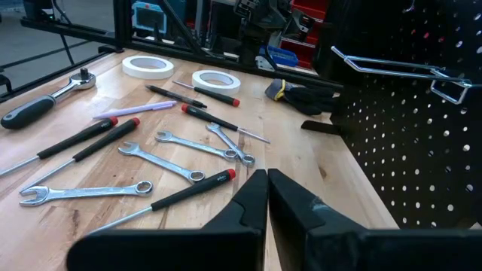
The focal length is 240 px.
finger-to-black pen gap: 16.4 inches
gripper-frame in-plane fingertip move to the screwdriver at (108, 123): 8.1 inches left, then 2.0 inches down
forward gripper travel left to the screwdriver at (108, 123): 9.4 inches
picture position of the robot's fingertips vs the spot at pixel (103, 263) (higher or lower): higher
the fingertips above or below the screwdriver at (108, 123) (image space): below
